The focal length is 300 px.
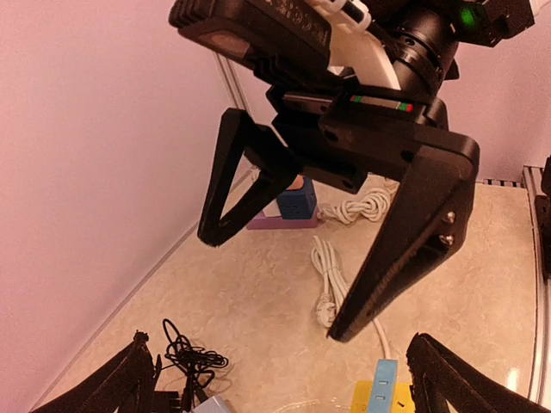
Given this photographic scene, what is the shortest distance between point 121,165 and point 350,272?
19.63 inches

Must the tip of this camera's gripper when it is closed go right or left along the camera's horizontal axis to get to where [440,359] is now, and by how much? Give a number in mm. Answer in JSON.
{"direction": "right", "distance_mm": 47}

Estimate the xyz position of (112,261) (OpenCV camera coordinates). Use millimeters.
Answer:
(-351, 116, 580)

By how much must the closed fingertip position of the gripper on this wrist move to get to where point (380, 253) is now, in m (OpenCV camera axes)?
(0.036, -0.034, 0.009)

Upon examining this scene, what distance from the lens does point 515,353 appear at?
10.57 inches

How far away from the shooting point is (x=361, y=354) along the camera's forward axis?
357 millimetres

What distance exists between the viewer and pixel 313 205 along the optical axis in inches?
22.75

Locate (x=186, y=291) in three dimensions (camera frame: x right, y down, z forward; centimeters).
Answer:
(-17.3, 16.2, 55.3)

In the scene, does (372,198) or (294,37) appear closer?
(294,37)

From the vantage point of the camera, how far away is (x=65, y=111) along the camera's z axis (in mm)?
463

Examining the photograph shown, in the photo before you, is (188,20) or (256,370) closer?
(188,20)

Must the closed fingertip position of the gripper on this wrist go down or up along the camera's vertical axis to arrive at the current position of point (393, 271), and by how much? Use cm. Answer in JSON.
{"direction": "up", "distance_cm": 2.7}

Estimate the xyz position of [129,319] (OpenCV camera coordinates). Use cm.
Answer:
(-29.1, 22.3, 52.7)

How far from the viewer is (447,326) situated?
342mm

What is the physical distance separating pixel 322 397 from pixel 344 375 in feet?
0.13

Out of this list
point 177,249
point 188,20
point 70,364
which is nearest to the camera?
point 188,20

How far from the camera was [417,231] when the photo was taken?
0.10m

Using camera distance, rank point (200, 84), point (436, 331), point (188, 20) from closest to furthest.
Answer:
point (188, 20)
point (436, 331)
point (200, 84)

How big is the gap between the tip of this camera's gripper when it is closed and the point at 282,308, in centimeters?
38.0

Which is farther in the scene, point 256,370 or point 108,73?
point 108,73

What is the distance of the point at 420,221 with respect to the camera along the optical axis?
0.314 feet

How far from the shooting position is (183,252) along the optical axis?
655 millimetres

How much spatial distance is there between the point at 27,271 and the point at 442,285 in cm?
71.2

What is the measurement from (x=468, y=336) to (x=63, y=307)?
702 mm

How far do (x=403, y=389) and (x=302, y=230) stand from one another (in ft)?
1.30

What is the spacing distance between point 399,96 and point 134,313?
60.0 centimetres

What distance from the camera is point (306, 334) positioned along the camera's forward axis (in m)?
0.41
